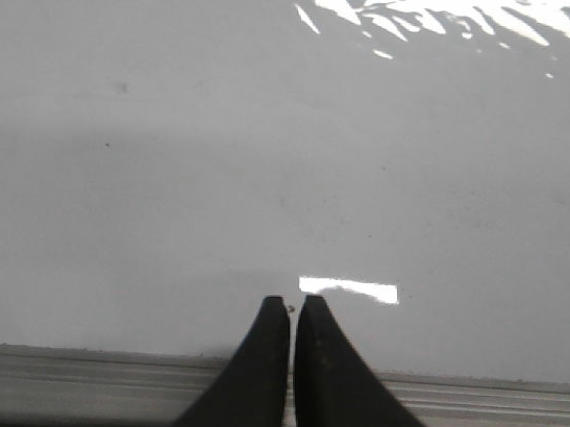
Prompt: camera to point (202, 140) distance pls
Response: Roughly 160 mm from the viewpoint.

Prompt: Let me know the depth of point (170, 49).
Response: Maybe 160 mm.

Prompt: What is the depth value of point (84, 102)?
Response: About 159 mm.

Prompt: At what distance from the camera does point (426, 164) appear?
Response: 161 mm or so.

